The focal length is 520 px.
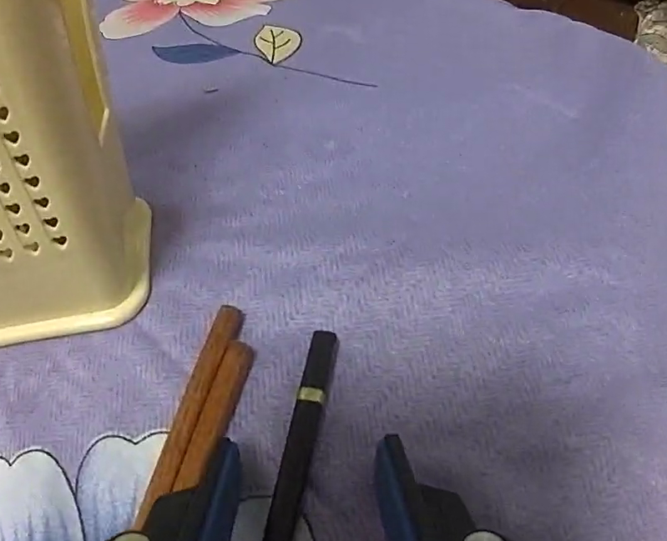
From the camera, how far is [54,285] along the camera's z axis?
0.136m

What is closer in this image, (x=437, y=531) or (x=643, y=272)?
(x=437, y=531)

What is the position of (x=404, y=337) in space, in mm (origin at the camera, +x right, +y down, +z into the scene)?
(21, 19, 147)

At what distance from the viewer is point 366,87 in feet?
0.816

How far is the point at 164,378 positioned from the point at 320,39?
0.779 feet

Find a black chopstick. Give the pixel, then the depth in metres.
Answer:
[291,490], 0.114 metres

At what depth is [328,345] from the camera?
0.468 ft

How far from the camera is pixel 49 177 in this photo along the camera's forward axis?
0.110m

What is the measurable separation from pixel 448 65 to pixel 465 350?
0.615 feet

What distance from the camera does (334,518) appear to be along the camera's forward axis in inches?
4.39

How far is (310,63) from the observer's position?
0.270 m

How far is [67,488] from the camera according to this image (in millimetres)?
114

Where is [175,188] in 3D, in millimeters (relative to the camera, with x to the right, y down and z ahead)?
(-62, -33, 196)

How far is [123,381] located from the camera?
0.137m

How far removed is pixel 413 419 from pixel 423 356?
0.067ft

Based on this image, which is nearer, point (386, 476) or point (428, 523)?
point (428, 523)

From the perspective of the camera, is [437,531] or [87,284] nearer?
[437,531]

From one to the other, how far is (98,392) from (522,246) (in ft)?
0.475
